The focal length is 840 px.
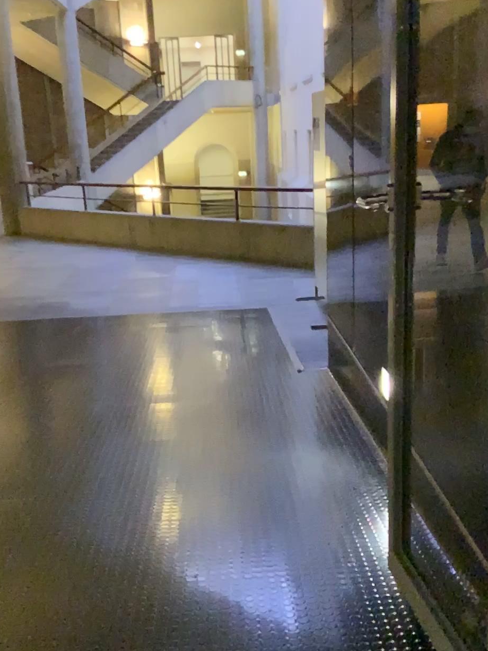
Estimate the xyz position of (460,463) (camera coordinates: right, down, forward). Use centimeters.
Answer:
(71, 45, 275)

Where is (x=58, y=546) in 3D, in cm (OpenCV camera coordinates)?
(-63, 75, 282)

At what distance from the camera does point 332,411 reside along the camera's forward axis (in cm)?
415

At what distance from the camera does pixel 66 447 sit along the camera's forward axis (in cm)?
379

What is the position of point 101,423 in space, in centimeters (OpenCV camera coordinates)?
(-69, 48, 407)

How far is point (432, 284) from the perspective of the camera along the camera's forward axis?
9.42 feet

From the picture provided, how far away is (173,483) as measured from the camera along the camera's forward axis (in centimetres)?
336

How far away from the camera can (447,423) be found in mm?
2823

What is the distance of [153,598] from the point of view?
2.42 metres

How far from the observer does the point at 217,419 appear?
13.4 ft

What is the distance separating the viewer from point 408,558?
7.45ft

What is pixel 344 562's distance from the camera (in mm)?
2607
